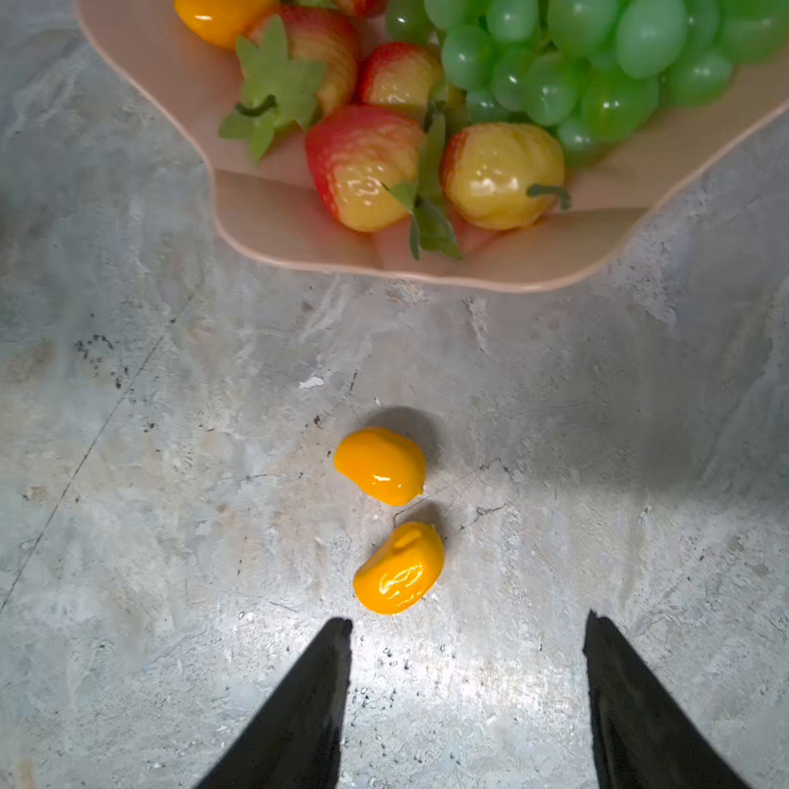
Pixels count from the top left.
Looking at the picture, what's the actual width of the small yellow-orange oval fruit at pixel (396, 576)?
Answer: 2.5 centimetres
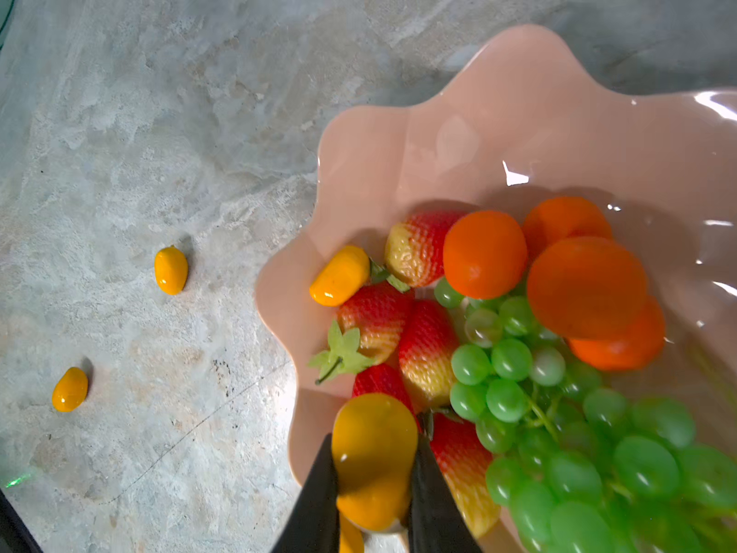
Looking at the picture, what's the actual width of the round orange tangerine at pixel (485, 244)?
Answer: 3.9 centimetres
